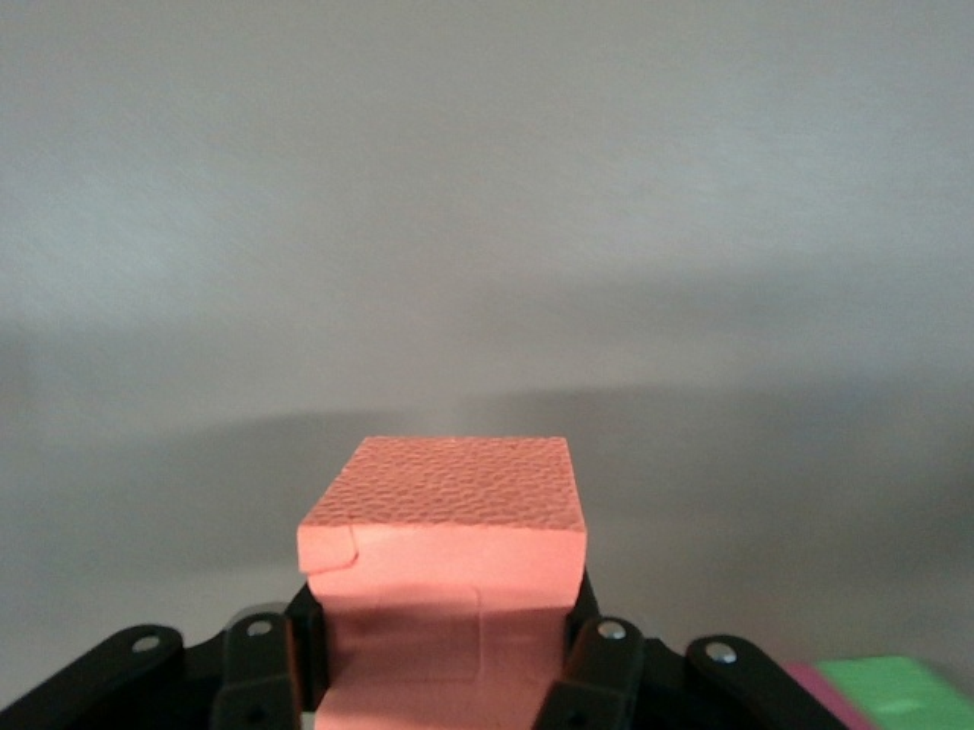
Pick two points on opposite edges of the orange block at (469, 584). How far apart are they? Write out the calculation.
Actual size ~ 5.7 cm
Endpoints: (309, 584), (579, 584)
Size in the image = 579 - 309 = 270 px
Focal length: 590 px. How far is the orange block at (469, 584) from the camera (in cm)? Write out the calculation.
Depth = focal length * actual size / size in the image = 590 * 5.7 / 270 = 12.5 cm
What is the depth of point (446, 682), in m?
0.131
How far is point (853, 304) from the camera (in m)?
0.300
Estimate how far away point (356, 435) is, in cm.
28.2
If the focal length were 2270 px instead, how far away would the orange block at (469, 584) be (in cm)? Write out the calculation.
Depth = focal length * actual size / size in the image = 2270 * 5.7 / 270 = 47.9 cm
